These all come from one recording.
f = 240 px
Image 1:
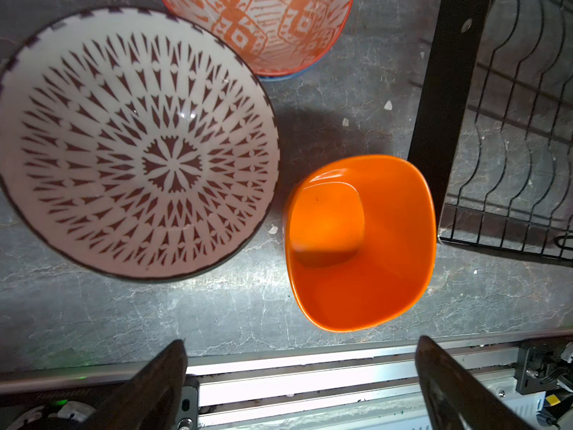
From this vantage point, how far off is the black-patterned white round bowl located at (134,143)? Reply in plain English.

The scene depth at the black-patterned white round bowl located at (134,143) is 148 mm.

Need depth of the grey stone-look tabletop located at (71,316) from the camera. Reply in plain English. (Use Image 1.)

The scene depth at the grey stone-look tabletop located at (71,316) is 199 mm.

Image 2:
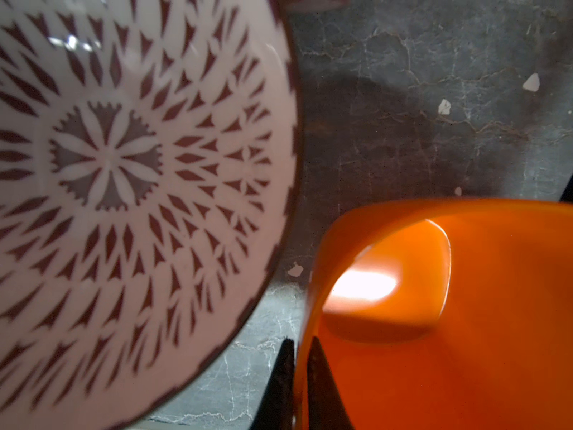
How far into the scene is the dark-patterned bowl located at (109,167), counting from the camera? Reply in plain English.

Judging by eye, the dark-patterned bowl located at (109,167) is 85 mm from the camera.

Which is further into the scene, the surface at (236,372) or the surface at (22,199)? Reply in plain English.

In this photo, of the surface at (236,372) and the surface at (22,199), the more distant one is the surface at (236,372).

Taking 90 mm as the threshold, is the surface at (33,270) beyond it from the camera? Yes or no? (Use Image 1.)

Yes

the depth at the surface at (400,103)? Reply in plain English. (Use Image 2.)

The surface at (400,103) sits 123 mm from the camera.

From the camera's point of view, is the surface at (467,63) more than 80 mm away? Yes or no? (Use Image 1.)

Yes

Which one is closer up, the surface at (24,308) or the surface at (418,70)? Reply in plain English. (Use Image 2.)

When the surface at (24,308) and the surface at (418,70) are compared by distance to the camera, the closer is the surface at (24,308).

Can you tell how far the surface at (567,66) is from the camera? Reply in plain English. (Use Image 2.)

The surface at (567,66) lies at roughly 118 mm from the camera.

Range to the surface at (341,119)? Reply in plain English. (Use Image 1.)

The z-distance from the camera to the surface at (341,119) is 223 mm.

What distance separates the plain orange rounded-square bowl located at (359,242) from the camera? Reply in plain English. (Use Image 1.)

The depth of the plain orange rounded-square bowl located at (359,242) is 242 mm.

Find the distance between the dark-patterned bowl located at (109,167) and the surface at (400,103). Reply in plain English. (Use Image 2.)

A string stretched from the dark-patterned bowl located at (109,167) to the surface at (400,103) would measure 131 mm.

